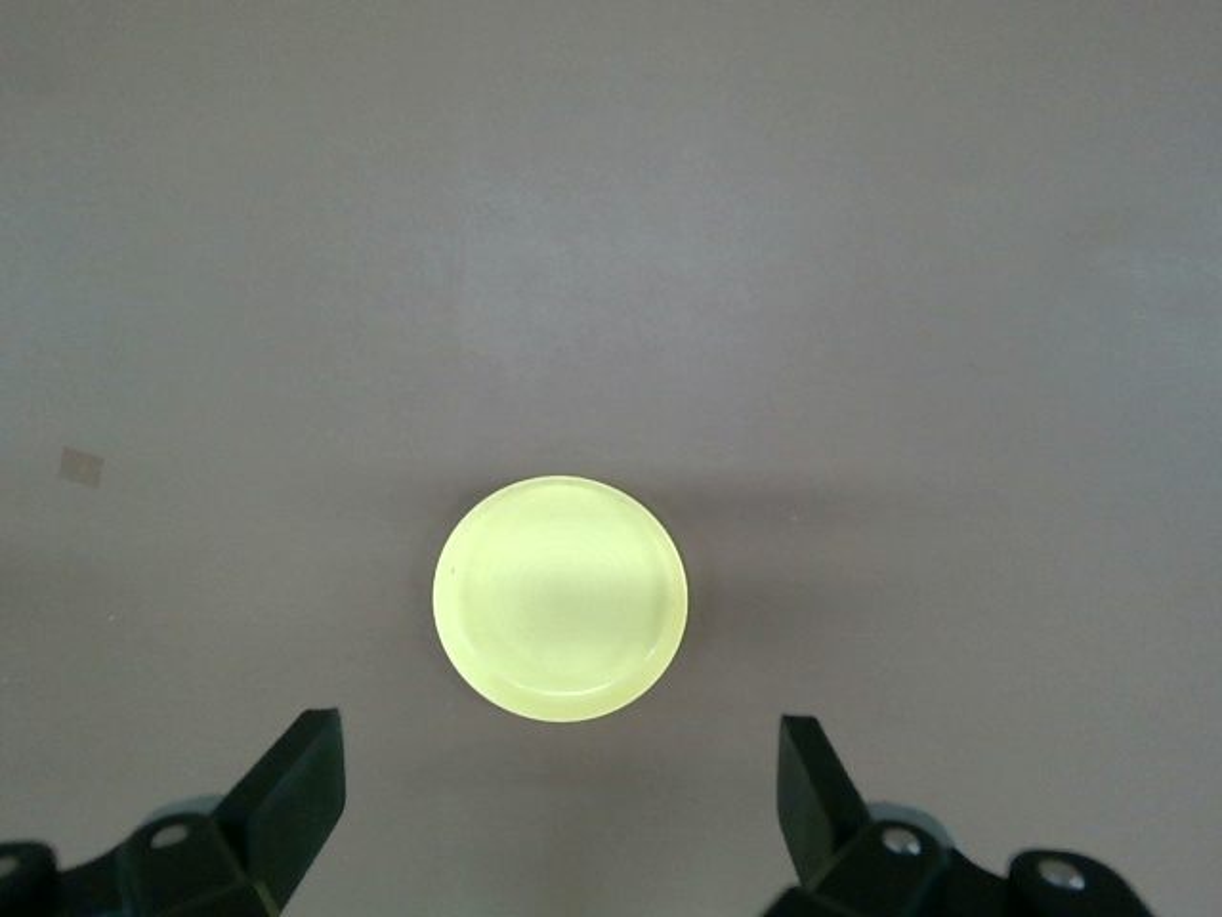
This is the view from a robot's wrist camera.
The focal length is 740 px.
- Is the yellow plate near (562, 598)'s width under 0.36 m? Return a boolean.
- true
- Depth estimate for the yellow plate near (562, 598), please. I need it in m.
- From where the picture was taken, the yellow plate near (562, 598) is about 0.551 m away.
